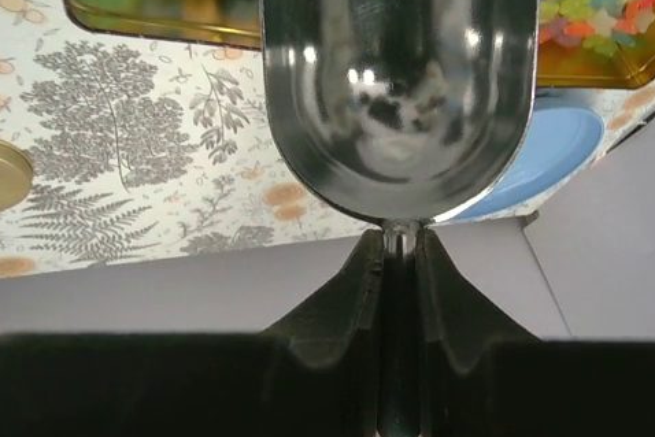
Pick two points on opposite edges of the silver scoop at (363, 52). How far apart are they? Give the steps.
True span ≈ 6.4 cm
Edge pixels: (265, 52), (535, 52)
Span in the image = 535 − 265 = 270 px
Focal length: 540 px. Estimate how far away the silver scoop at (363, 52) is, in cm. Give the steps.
Distance = focal length × true span / span in the image = 540 × 6.4 / 270 = 12.8 cm
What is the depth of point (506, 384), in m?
0.032
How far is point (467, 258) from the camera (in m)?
0.721
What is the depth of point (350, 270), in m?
0.106
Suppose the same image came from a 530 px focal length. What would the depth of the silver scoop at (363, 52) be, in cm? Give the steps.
Distance = focal length × true span / span in the image = 530 × 6.4 / 270 = 12.6 cm
